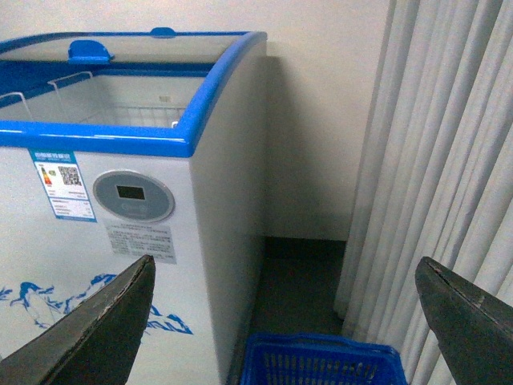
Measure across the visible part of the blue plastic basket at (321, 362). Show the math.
Actual span ≈ 32.7 cm
Edge pixels: (244, 358), (400, 358)
Apparent span = 400 - 244 = 156 px
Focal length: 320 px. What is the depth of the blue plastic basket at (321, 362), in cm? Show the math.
Depth = focal length * actual span / apparent span = 320 * 32.7 / 156 = 67.1 cm
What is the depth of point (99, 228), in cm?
45.5
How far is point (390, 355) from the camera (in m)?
0.67
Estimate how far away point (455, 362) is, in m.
0.08
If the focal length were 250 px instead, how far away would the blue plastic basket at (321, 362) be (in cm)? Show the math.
Depth = focal length * actual span / apparent span = 250 * 32.7 / 156 = 52.4 cm
